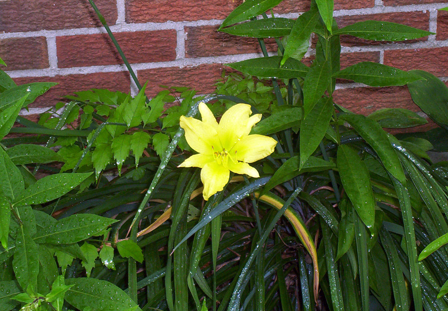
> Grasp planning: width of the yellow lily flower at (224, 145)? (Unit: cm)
10.6 centimetres
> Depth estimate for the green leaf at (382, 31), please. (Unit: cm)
67.7 centimetres
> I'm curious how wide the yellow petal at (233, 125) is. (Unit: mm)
32 millimetres
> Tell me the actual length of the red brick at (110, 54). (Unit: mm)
218 millimetres
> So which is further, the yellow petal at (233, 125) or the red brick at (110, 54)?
The red brick
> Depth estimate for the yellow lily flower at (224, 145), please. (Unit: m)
0.644 metres
